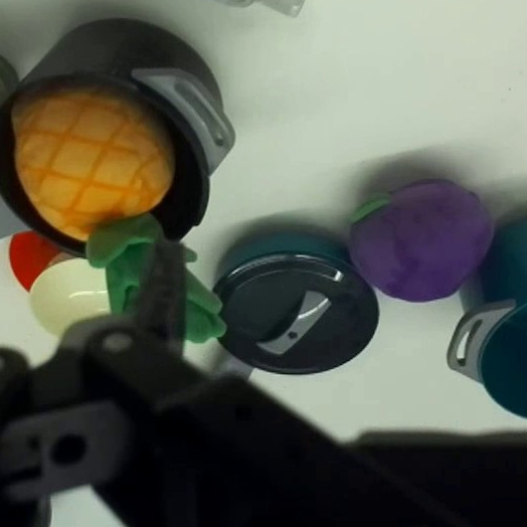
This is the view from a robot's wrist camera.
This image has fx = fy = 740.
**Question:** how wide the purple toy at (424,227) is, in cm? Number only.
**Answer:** 8.3

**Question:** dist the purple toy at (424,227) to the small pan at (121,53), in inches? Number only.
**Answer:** 7.7

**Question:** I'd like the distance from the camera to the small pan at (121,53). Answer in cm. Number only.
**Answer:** 36.4

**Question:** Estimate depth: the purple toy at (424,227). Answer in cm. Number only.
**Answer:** 42.1

